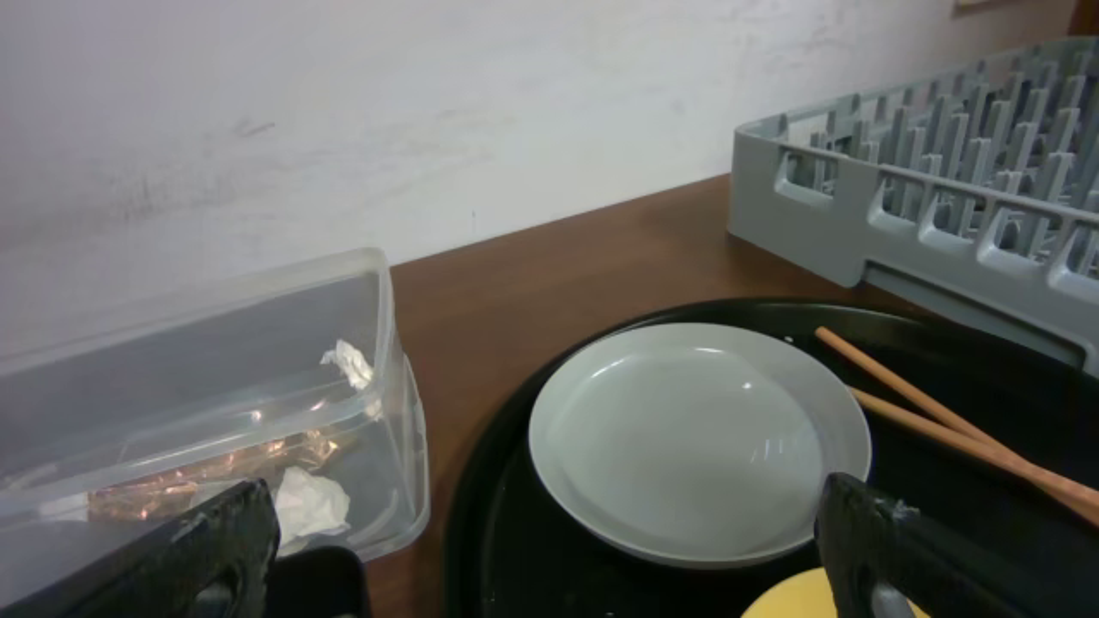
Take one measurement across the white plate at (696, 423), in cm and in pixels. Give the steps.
True size ≈ 18.3 cm
Edge pixels: (531, 446), (869, 446)
Apparent size = 869 - 531 = 338 px
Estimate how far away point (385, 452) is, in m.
0.267
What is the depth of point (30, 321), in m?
0.518
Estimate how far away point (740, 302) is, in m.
0.417
